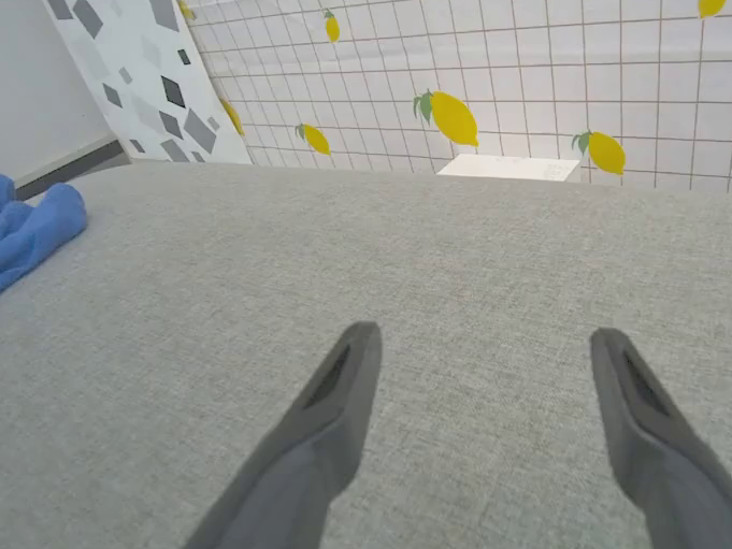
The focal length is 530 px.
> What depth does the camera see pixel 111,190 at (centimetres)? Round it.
45 centimetres
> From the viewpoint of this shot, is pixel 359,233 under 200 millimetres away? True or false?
false
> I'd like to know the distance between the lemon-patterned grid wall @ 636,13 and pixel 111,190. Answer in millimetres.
606 millimetres
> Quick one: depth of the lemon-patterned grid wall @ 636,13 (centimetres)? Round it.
61 centimetres
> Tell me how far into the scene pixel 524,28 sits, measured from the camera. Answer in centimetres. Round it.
71 centimetres
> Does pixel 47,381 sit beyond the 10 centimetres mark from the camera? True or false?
true
